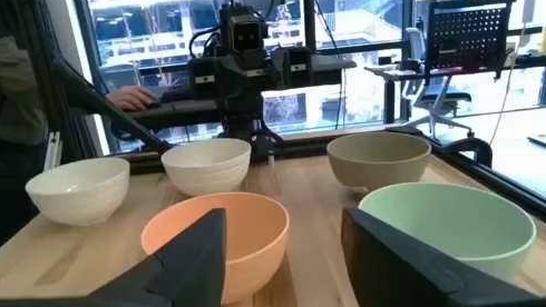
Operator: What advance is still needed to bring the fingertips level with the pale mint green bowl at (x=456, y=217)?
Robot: 24.9 cm.
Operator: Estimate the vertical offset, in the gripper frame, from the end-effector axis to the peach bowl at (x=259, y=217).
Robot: Down by 15.1 cm.
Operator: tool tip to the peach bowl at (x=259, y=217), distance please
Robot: 31.0 cm.
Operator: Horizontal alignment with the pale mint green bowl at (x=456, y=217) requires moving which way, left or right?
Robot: Right.
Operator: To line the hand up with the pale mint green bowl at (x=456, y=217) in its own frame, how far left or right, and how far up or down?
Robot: Right by 20.7 cm, down by 13.9 cm.
